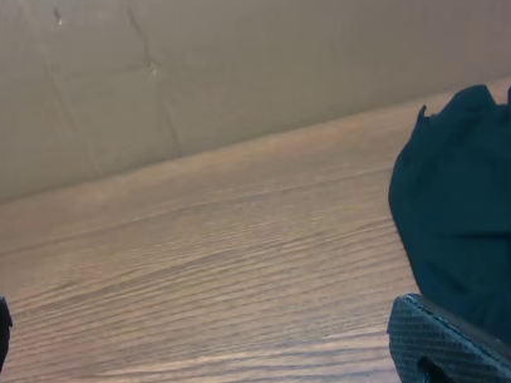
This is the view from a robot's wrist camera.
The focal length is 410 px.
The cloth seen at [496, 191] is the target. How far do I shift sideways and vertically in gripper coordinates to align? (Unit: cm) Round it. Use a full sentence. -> The sideways and vertical offset from the gripper's axis to the cloth seen at [496, 191] is 26 centimetres right and 10 centimetres down.
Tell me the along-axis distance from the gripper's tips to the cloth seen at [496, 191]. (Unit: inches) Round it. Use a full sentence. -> Along the tool axis, the cloth seen at [496, 191] sits beyond the tool tip by 10 inches.
